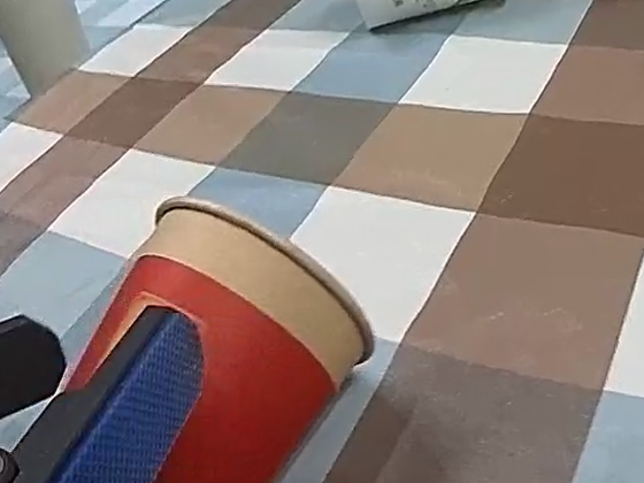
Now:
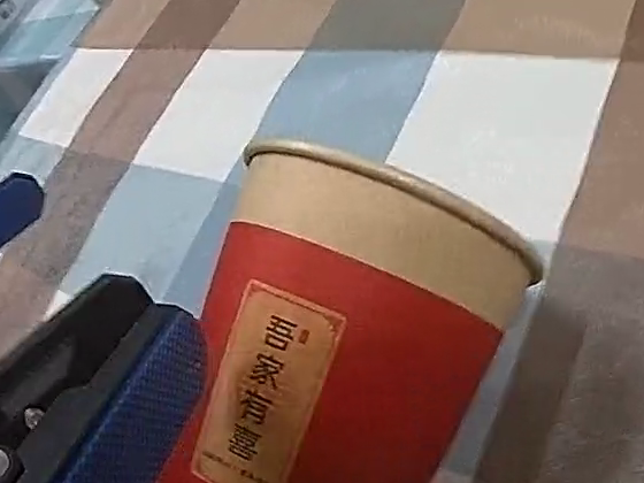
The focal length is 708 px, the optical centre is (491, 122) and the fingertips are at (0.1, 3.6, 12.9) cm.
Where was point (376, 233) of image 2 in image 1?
[258, 278]
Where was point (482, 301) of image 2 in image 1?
[326, 354]
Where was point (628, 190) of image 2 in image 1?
[464, 310]
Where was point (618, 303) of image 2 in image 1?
[442, 392]
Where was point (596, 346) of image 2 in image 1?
[419, 423]
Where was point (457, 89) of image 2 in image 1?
[338, 218]
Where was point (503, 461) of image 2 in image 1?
out of view
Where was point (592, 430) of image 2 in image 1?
out of view
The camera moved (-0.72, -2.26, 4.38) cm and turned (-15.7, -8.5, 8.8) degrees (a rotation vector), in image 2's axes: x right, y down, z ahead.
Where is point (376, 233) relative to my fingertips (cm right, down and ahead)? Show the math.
Match in image 1: (258, 278)
Lens distortion: too large to triangulate
Estimated depth ~ 12.6 cm
Right of the camera = (x - centre x) * depth / focal length = (376 - 491) * 12.6 / 708 = -2.0 cm
Down from the camera = (y - centre y) * depth / focal length = (233 - 122) * 12.6 / 708 = 2.0 cm
From the fingertips = (right, down, depth) - fingertips = (-2.0, 2.0, 12.6) - (0.1, 3.6, 12.9) = (-2.1, -1.6, -0.3) cm
Is that point where the fingertips would close? maybe
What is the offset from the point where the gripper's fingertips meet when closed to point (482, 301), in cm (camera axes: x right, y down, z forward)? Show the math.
Match in image 1: (326, 354)
Lens distortion: too large to triangulate
Estimated depth ~ 13.5 cm
Right of the camera = (x - centre x) * depth / focal length = (482 - 491) * 13.5 / 708 = -0.2 cm
Down from the camera = (y - centre y) * depth / focal length = (301 - 122) * 13.5 / 708 = 3.4 cm
From the fingertips = (right, down, depth) - fingertips = (-0.2, 3.4, 13.5) - (0.1, 3.6, 12.9) = (-0.3, -0.2, 0.6) cm
Is that point where the fingertips would close? maybe
